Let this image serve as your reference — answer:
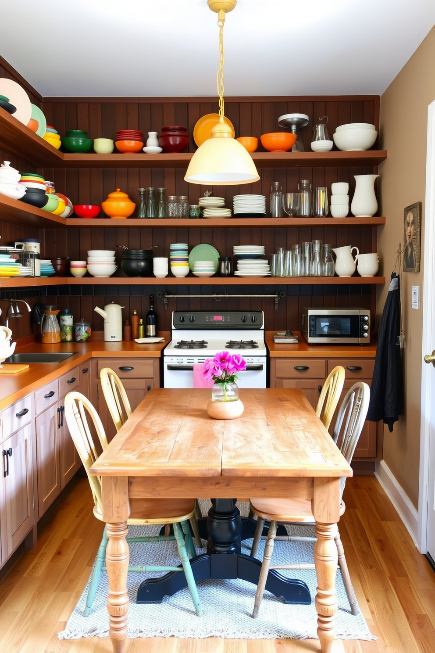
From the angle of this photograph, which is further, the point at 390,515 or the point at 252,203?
the point at 252,203

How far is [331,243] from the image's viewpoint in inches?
171

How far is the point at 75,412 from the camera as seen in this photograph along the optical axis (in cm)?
226

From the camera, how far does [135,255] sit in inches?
165

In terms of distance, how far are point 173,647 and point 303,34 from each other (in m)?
3.01

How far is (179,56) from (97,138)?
1102 mm

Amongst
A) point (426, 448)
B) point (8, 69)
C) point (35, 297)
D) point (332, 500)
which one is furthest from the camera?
point (35, 297)

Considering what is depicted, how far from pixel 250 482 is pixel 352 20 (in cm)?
236

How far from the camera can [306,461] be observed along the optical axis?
1.97 meters

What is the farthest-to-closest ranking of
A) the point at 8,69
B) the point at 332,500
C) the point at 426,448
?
the point at 8,69, the point at 426,448, the point at 332,500

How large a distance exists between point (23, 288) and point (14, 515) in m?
1.82

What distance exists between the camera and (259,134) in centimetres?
428

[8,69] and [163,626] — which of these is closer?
[163,626]

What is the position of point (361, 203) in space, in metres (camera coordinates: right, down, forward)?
(1.02, -0.87, 4.02)

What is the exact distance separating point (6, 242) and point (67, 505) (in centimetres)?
170

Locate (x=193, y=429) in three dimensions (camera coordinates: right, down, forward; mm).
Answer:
(-100, 424, 2344)

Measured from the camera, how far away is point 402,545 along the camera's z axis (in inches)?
115

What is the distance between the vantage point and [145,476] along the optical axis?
77.7 inches

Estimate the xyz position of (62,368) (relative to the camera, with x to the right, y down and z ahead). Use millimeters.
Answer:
(-882, 238, 3238)

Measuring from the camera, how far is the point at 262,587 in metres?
2.29

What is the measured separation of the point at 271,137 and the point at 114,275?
5.17 feet

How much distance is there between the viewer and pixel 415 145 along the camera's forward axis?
3.20 meters

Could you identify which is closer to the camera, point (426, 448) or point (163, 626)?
point (163, 626)
